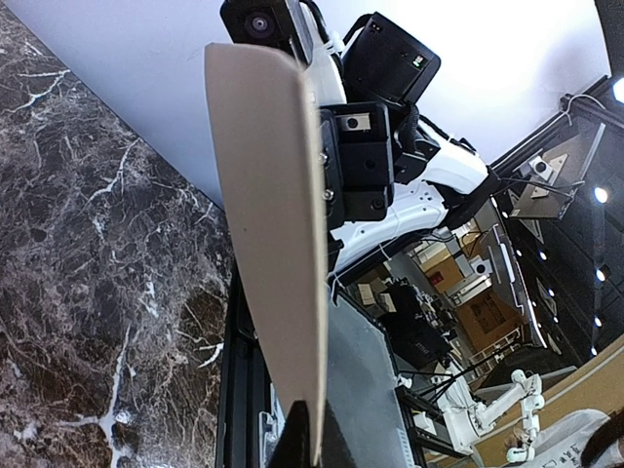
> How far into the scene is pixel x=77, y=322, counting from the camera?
Around 24 centimeters.
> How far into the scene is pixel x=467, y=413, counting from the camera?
Around 81 centimeters.
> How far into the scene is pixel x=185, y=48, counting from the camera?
Around 48 centimeters.
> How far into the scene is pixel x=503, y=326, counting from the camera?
Around 429 centimeters.
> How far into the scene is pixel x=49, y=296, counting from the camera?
Around 22 centimeters.
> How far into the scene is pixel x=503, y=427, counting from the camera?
Around 177 centimeters.
